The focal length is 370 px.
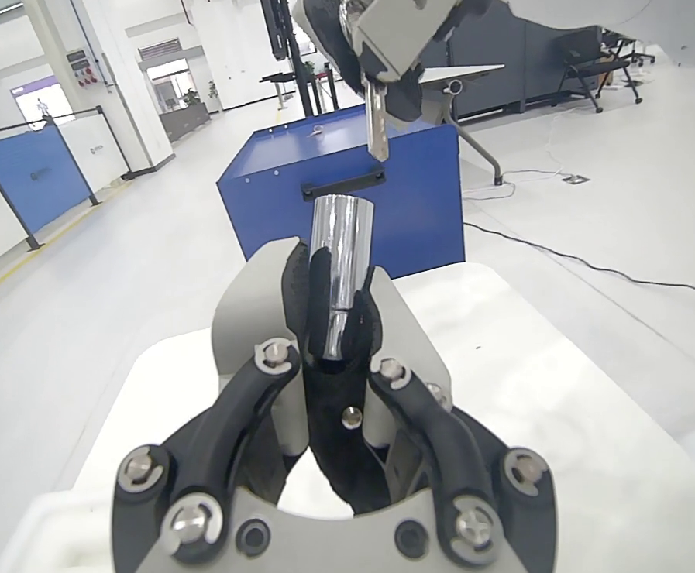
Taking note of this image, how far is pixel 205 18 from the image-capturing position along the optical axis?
19.920 ft

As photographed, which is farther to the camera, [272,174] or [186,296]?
[186,296]

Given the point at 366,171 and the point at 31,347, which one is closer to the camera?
the point at 366,171

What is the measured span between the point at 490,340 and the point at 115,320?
2.092 meters

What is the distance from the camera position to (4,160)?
3.368 m

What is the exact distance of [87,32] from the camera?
4502 mm

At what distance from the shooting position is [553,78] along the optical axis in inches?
158.31

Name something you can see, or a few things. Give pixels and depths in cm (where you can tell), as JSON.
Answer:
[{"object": "chrome cylinder", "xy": [342, 256], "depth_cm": 11.6}, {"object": "silver key", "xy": [374, 129]}]

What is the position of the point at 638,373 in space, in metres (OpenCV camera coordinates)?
(0.870, 0.260, 1.096)

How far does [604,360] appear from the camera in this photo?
3.825 feet

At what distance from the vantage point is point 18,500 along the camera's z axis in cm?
109.6

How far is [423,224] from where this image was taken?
0.659 m

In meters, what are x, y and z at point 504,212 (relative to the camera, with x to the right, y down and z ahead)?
(0.927, -0.436, 2.185)

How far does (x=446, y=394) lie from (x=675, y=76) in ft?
19.960

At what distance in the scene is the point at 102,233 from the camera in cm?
348.9

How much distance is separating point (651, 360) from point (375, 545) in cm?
142.4

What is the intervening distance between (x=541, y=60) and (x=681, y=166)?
240.1 centimetres

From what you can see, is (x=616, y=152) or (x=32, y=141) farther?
(x=32, y=141)
